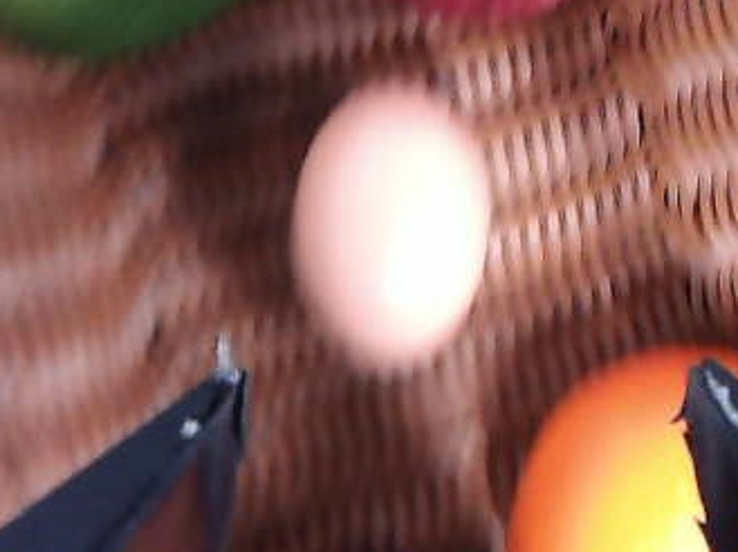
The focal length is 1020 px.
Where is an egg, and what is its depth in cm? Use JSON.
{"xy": [391, 198], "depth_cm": 21.1}
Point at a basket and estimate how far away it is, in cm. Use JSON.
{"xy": [77, 221], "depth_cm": 23.2}
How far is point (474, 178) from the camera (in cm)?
22.2
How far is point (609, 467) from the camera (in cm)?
19.8
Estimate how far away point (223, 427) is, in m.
0.11
